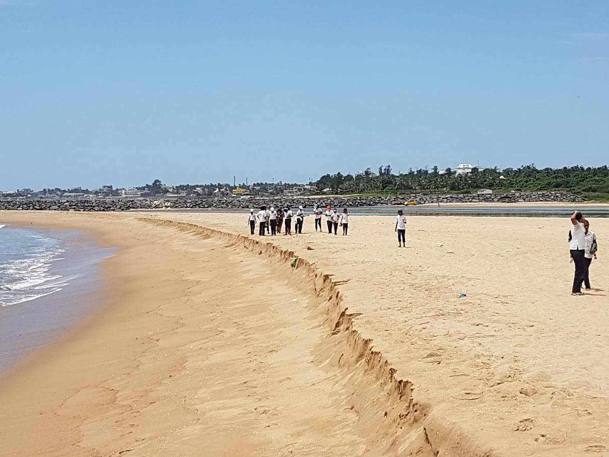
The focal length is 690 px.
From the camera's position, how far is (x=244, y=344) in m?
10.7

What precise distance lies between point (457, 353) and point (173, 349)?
17.2 feet

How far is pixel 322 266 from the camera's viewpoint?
15.7m

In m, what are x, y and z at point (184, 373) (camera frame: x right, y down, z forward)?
(-1.62, 1.97, 9.42)

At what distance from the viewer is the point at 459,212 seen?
61819mm

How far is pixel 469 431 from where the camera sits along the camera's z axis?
5073mm

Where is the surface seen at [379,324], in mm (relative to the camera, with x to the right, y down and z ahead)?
(991, 1272, 9062)

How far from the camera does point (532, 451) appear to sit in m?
4.64

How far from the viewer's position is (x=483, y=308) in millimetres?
10271

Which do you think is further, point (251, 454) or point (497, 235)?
point (497, 235)

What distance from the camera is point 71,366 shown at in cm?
1061

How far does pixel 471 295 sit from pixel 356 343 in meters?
3.80

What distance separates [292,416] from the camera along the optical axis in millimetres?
7127

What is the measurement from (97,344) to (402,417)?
754 cm

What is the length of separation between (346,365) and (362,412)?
1566 mm

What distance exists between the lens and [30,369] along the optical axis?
10.6 m

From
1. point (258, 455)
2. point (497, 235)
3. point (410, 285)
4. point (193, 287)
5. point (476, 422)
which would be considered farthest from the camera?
point (497, 235)

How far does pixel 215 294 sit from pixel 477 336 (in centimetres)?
923

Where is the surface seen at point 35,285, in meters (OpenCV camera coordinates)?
(-7.93, 1.67, 20.63)

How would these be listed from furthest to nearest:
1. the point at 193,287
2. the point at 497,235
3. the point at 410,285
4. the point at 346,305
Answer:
the point at 497,235
the point at 193,287
the point at 410,285
the point at 346,305

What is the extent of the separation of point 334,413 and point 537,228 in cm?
3008

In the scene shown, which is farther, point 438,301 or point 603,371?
point 438,301

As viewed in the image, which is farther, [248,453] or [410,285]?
[410,285]
